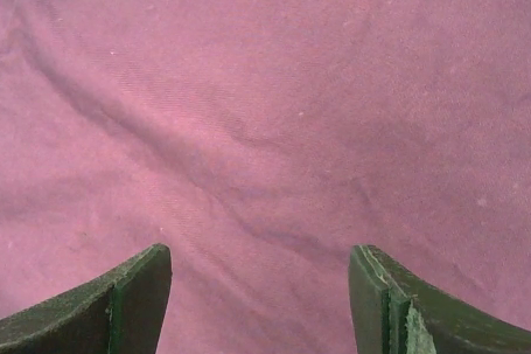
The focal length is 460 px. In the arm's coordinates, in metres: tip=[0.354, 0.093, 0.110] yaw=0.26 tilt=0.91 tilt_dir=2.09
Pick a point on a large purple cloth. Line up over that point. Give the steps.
Large purple cloth: at (260, 96)
Spot straight below the gripper: (316, 232)
Error right in the picture ≈ -0.029 m
Error up in the picture ≈ 0.070 m
Picture right, in the arm's axes = (cos(yaw), sin(yaw)) = (cos(0.26), sin(0.26)) = (0.966, 0.257)
Picture up, in the arm's axes = (-sin(yaw), cos(yaw)) = (-0.257, 0.966)
Move = error right × picture right + error up × picture up = -0.029 × (0.966, 0.257) + 0.070 × (-0.257, 0.966) = (-0.046, 0.060) m
Target = tip + move = (0.354, 0.093) + (-0.046, 0.060) = (0.308, 0.153) m
Distance to move = √((-0.046)² + 0.060²) = 0.076 m
Lined up to begin with (within 0.02 m)? 0.076 ≥ 0.02, so no
